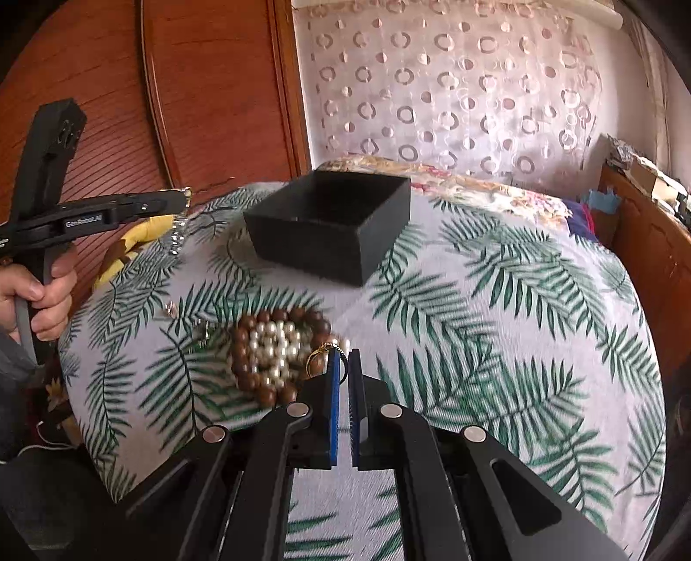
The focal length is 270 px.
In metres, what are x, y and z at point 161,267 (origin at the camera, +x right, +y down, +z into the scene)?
(-0.246, -0.019, 0.298)

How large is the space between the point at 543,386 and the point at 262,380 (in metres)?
0.187

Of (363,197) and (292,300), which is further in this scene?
(363,197)

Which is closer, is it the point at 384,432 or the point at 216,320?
the point at 384,432

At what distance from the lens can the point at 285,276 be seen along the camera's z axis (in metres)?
0.252

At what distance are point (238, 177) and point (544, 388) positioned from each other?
1240 millimetres

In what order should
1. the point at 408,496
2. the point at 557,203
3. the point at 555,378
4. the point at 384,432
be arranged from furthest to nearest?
the point at 557,203
the point at 555,378
the point at 384,432
the point at 408,496

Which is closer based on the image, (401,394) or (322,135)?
(401,394)

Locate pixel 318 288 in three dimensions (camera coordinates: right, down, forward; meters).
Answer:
(-0.023, 0.007, 0.233)

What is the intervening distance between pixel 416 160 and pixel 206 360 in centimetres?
215.2

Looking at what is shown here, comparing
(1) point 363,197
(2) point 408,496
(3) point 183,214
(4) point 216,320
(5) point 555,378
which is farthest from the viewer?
(1) point 363,197

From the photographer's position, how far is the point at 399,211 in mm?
260

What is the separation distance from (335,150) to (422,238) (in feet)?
7.285

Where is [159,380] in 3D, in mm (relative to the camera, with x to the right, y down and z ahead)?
(-150, 79, 167)

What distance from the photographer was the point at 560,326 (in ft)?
0.549

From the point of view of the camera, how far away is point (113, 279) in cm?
29.8

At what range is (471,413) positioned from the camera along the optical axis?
5.23 inches

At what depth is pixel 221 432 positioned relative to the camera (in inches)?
2.44

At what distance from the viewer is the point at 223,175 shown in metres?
0.989

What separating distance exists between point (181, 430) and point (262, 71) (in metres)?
1.403

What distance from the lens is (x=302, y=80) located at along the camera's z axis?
1.844m

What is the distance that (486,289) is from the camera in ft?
0.692

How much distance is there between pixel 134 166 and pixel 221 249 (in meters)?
0.743
